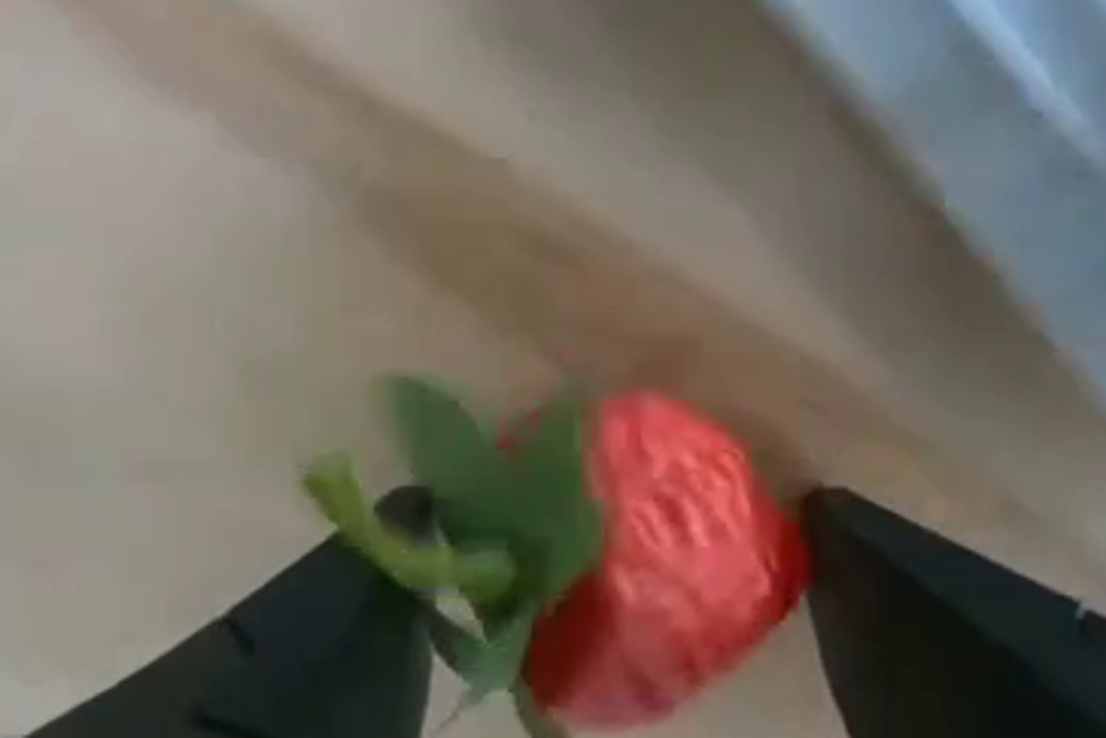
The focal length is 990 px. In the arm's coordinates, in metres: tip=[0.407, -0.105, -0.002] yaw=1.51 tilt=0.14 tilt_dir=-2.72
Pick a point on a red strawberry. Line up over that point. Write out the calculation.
Red strawberry: pixel (630, 563)
Spot straight below the gripper: (645, 528)
Gap right in the image ≈ -0.001 m
Gap up in the image ≈ 0.002 m
Image right, in the arm's axes = (cos(yaw), sin(yaw)) = (cos(1.51), sin(1.51)) = (0.061, 0.998)
Image up, in the arm's axes = (-sin(yaw), cos(yaw)) = (-0.998, 0.061)
Move = gap right · image right + gap up · image up = -0.001 · (0.061, 0.998) + 0.002 · (-0.998, 0.061) = (-0.002, -0.001) m
Target = tip + move = (0.407, -0.105) + (-0.002, -0.001) = (0.405, -0.106) m
Distance to move = √((-0.002)² + (-0.001)²) = 0.002 m
Lined up before moving (within 0.02 m)? 0.002 < 0.02, so yes
